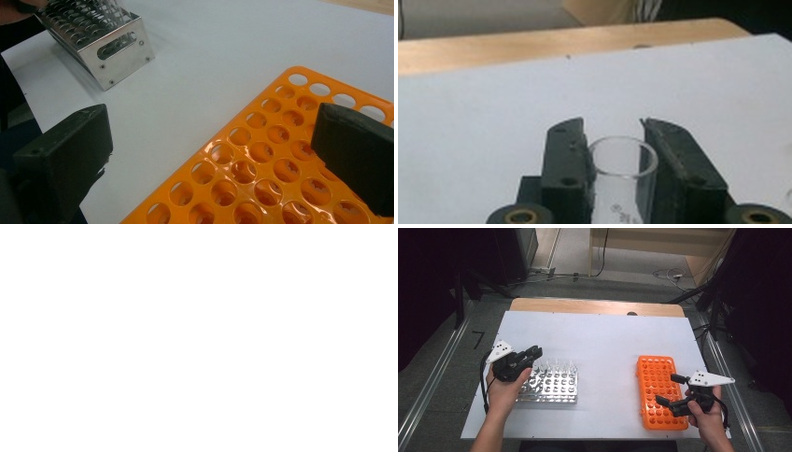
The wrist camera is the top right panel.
Tell me how much more distant pixel [601, 0] is than pixel [791, 134]. Answer in meters. No need to be exact. Just the number.
1.7
Tell me how much more distant pixel [561, 20] is than pixel [787, 0]. Answer in meters. No need to be exact. Just the number.
0.9
Tell me how much more distant pixel [645, 20] is than pixel [512, 142]. Answer in meters. No need to be exact. Just the number.
1.5
Is pixel [743, 186] in excess of 0.16 metres from the lens?
yes
If I drew a straight line from pixel [512, 142] to pixel [601, 0], how long would it be? Answer in meters. No need to be exact. Just the number.
1.9
dist pixel [645, 20] to pixel [743, 186]? Answer in meters. No need to be exact. Just the number.
1.5
